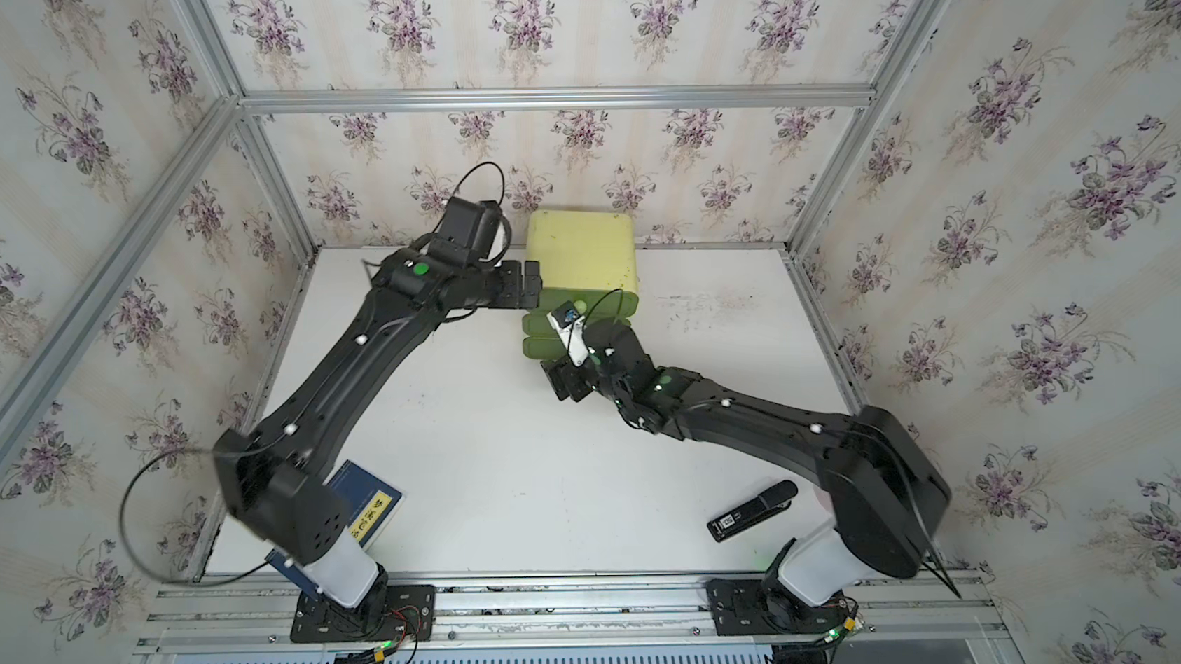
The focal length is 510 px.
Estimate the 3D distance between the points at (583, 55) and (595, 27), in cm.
5.4
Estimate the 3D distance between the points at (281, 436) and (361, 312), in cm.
13.1
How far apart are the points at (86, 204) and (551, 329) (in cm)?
65.2
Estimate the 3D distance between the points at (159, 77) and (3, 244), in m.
0.365
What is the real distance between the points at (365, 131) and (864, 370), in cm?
113.3
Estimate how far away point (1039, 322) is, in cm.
71.9
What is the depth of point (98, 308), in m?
0.628
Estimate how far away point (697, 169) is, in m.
1.125
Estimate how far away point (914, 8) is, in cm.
85.8
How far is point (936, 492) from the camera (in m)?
0.468
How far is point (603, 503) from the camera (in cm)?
84.9
